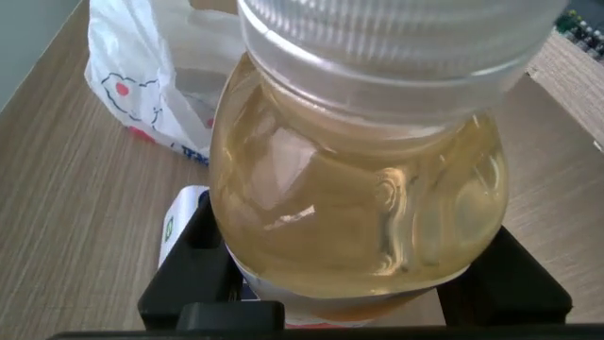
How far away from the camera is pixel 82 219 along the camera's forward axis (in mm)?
233

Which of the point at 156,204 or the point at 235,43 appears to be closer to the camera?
the point at 156,204

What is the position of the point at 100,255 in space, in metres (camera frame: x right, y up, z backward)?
(-0.146, -0.063, -0.224)

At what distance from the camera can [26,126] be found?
0.26 m

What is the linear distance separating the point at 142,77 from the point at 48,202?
0.416 ft

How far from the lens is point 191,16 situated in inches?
14.48

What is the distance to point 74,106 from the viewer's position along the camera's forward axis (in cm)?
28.8

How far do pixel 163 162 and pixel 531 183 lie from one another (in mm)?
386

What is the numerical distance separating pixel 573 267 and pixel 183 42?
47.2 cm

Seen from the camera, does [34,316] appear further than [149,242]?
No

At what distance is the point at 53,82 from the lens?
29.3cm

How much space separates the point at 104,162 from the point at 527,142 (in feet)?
1.46

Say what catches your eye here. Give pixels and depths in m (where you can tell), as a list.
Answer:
- scanner (183, 210): 0.221 m
- bottle (358, 208)

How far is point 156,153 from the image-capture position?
30.1 centimetres

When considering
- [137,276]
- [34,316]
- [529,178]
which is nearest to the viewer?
[34,316]

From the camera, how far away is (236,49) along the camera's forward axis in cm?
39.8

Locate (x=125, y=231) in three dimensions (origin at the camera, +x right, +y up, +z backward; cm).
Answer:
(-13.9, -4.9, -24.3)

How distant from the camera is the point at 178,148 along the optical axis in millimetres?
300
